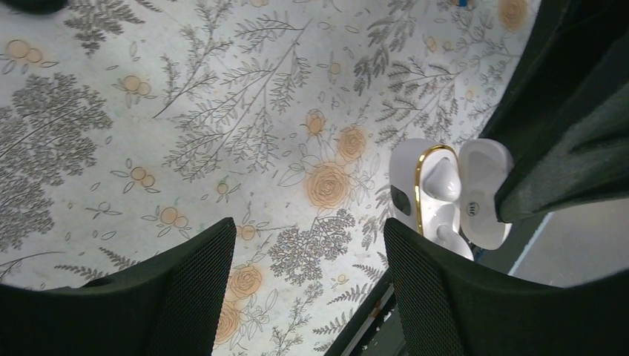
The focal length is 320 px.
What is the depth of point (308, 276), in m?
0.287
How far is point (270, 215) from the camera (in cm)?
26.4
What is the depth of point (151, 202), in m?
0.229
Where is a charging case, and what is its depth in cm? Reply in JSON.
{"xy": [481, 162], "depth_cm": 13.3}
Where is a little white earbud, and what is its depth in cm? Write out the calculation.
Pixel: (442, 182)
Endpoints: (431, 171), (460, 193)
Size in the image = sqrt((460 - 431)^2 + (193 - 171)^2) = 36 px
Physical size ≈ 1.5 cm
Distance from the camera = focal length * physical size / size in the image = 320 * 1.5 / 36 = 13.3 cm
